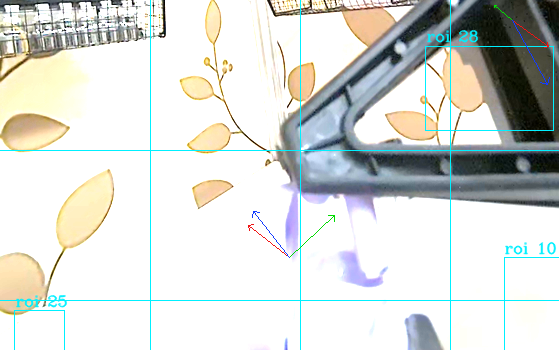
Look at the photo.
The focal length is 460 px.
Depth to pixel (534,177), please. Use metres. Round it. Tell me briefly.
Pixel (534,177) sits about 0.09 m away.
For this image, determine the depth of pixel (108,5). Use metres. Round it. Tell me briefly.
0.56 m, roughly.
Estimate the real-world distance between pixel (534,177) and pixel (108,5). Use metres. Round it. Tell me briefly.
Around 0.57 m, point to point.
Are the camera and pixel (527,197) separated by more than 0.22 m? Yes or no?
no
